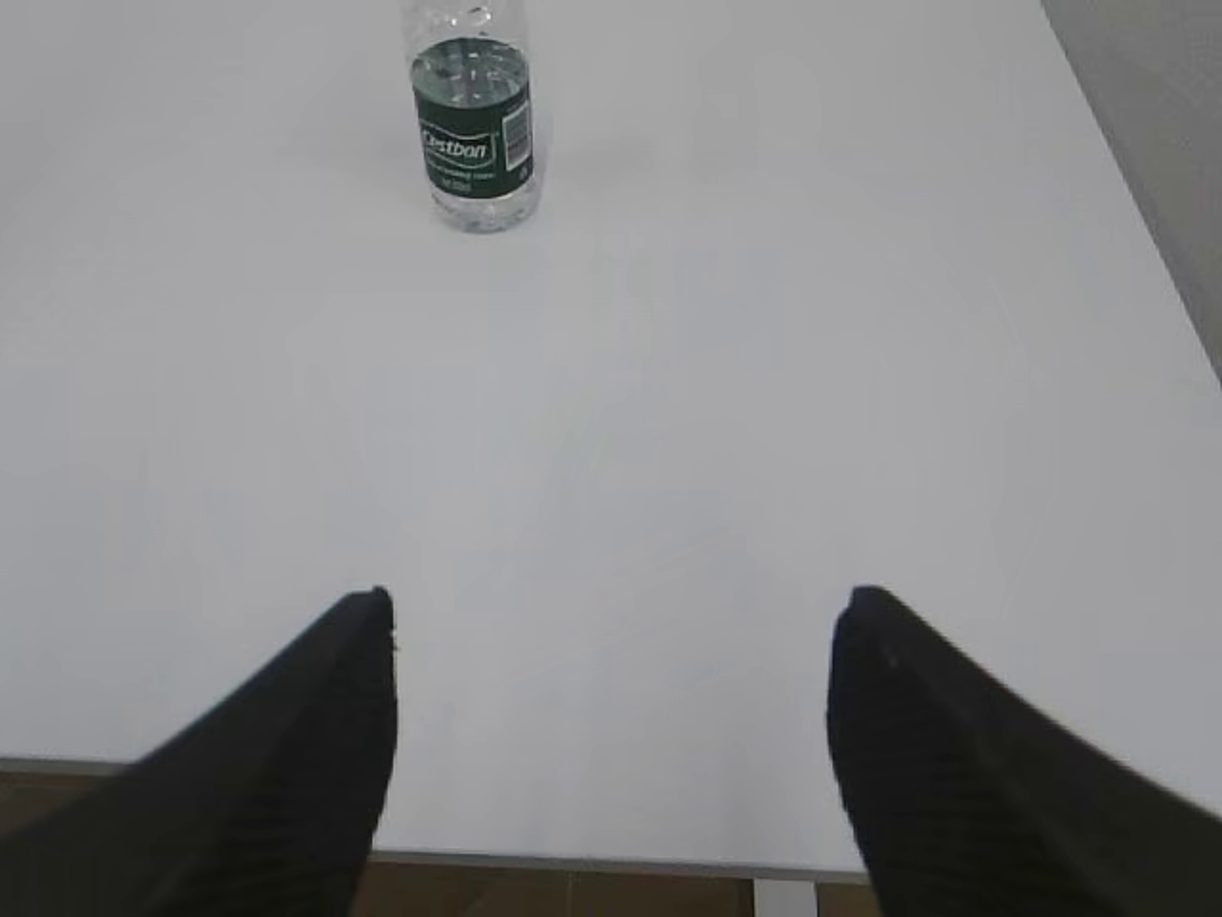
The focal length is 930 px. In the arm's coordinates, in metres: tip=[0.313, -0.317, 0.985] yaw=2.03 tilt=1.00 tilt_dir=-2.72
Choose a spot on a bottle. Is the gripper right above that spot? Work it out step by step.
Bottle: at (468, 67)
Spot straight below the gripper: (558, 876)
Error right in the picture ≈ -0.046 m
Error up in the picture ≈ 0.327 m
Picture right, in the arm's axes = (cos(yaw), sin(yaw)) = (cos(2.03), sin(2.03)) = (-0.443, 0.896)
Picture up, in the arm's axes = (-sin(yaw), cos(yaw)) = (-0.896, -0.443)
Move = error right × picture right + error up × picture up = -0.046 × (-0.443, 0.896) + 0.327 × (-0.896, -0.443) = (-0.273, -0.186) m
Goal = tip + move = (0.313, -0.317) + (-0.273, -0.186) = (0.040, -0.503) m
Distance to move = √((-0.273)² + (-0.186)²) = 0.330 m
Lined up (within 0.02 m)? 0.330 ≥ 0.02, so no
